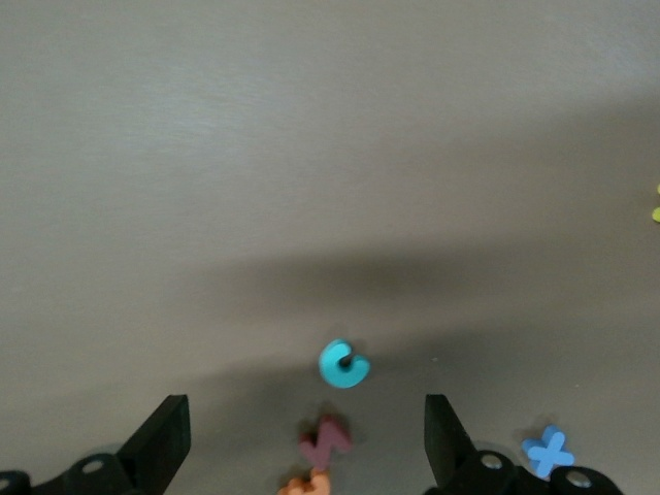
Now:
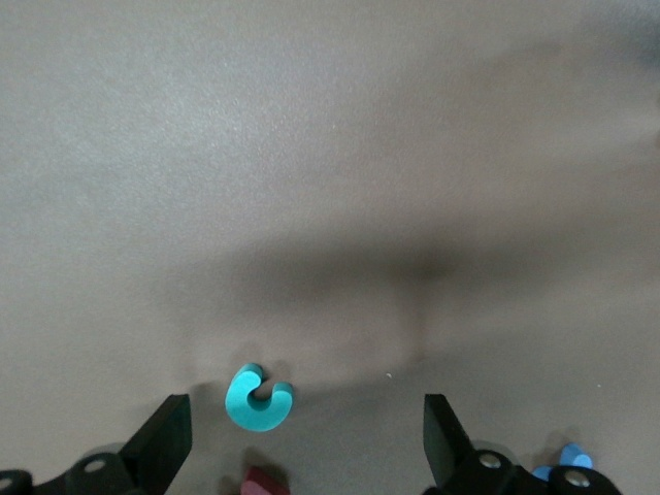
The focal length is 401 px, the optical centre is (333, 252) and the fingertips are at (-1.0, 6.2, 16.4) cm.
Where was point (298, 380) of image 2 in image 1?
[374, 353]
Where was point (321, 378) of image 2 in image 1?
[394, 353]
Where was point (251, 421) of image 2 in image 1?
[336, 379]
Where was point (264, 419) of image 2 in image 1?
[346, 379]
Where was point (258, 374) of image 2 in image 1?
[348, 346]
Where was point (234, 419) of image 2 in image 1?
[324, 377]
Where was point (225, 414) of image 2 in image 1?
[316, 373]
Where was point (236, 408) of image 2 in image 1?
[327, 369]
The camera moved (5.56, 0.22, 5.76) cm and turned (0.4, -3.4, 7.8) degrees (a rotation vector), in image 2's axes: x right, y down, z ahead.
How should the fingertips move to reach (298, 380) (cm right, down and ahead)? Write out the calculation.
Same point in image 1: (374, 353)
Lens distortion: small
Without the rotation = (374, 353) rotated by (-0.4, 3.4, -7.8) degrees = (412, 349)
Shift in x = 412 - 298 = 114 px
Pixels from centre = 412 - 333 = 79 px
Depth = (focal length * move right - pixels from centre * move ahead) / shift = (401 * 5.56 - 79 * 5.76) / 114 = (2229.56 - 455.04) / 114 = 1774.52 / 114 = 15.6 cm
Right of the camera = (x - centre x) * depth / focal length = (298 - 333) * 15.6 / 401 = -1.4 cm
Down from the camera = (y - centre y) * depth / focal length = (380 - 252) * 15.6 / 401 = 5.0 cm
From the fingertips = (right, down, depth) - fingertips = (-1.4, 5.0, 15.6) - (-1.0, 6.2, 16.4) = (-0.4, -1.2, -0.8) cm
Between the fingers? maybe
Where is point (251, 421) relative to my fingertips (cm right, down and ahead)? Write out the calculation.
Same point in image 1: (336, 379)
Lens distortion: small
Without the rotation = (336, 379) rotated by (-0.4, 3.4, -7.8) degrees = (377, 379)
Shift in x = 377 - 251 = 126 px
Pixels from centre = 377 - 333 = 44 px
Depth = (focal length * move right - pixels from centre * move ahead) / shift = (401 * 5.56 - 44 * 5.76) / 126 = (2229.56 - 253.44) / 126 = 1976.12 / 126 = 15.7 cm
Right of the camera = (x - centre x) * depth / focal length = (251 - 333) * 15.7 / 401 = -3.2 cm
Down from the camera = (y - centre y) * depth / focal length = (421 - 252) * 15.7 / 401 = 6.6 cm
From the fingertips = (right, down, depth) - fingertips = (-3.2, 6.6, 15.7) - (-1.0, 6.2, 16.4) = (-2.2, 0.4, -0.7) cm
Between the fingers? maybe
